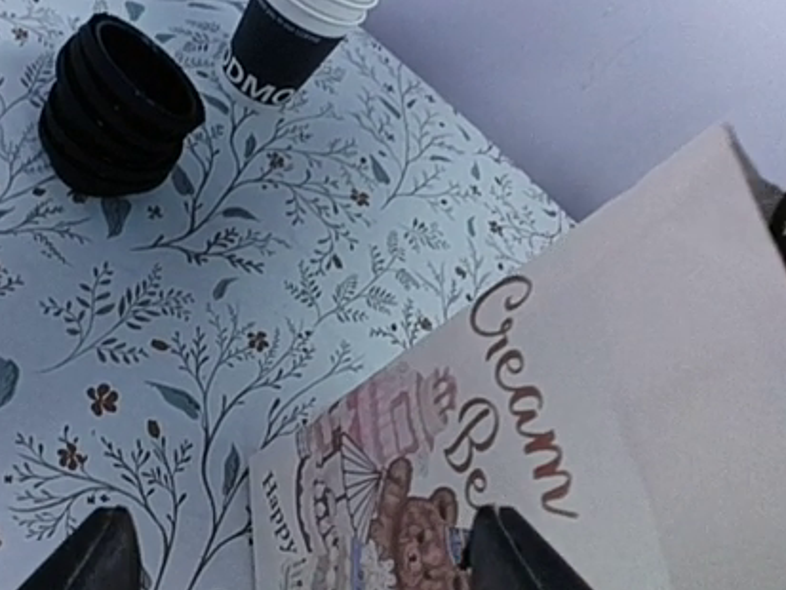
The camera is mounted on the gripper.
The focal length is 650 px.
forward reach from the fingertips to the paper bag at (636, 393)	5.6 centimetres
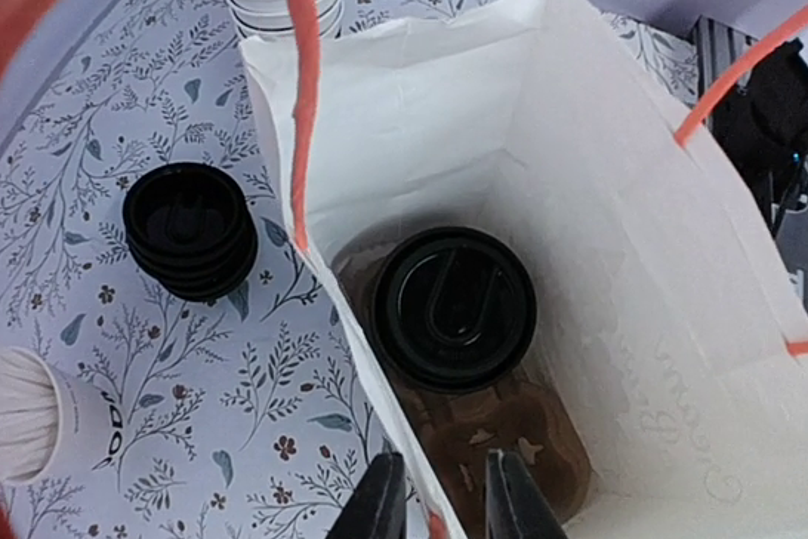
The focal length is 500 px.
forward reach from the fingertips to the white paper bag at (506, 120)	16.9 centimetres
